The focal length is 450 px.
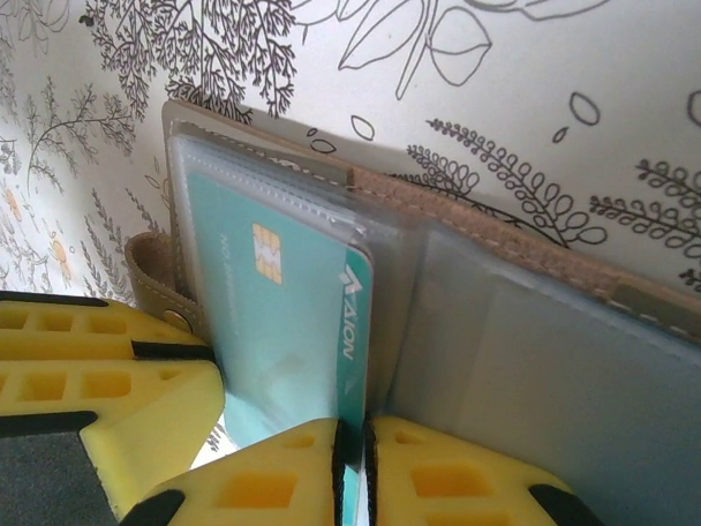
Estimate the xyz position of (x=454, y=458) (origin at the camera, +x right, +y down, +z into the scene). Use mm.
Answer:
(17, 31, 72)

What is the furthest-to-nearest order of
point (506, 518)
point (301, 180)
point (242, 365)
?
point (242, 365) > point (301, 180) > point (506, 518)

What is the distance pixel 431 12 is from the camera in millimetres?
63

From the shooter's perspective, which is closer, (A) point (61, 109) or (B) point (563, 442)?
(B) point (563, 442)

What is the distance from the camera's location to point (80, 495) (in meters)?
0.087

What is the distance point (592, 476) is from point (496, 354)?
21 millimetres

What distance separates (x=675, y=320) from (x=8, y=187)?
29.0 centimetres

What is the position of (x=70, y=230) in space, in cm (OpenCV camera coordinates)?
(-12.1, -1.4, 19.3)

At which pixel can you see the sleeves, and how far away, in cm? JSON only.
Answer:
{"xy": [529, 335], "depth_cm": 6.3}

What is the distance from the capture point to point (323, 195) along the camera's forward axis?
7.7 centimetres

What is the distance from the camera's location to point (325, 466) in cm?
7.0

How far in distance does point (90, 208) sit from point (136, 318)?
0.217ft

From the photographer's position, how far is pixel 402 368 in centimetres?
8.2

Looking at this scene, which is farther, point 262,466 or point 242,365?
point 242,365

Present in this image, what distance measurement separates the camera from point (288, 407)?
106mm

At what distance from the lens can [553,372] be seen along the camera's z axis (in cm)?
6.2

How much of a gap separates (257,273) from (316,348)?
0.067ft

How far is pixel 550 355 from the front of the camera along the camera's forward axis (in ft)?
0.202
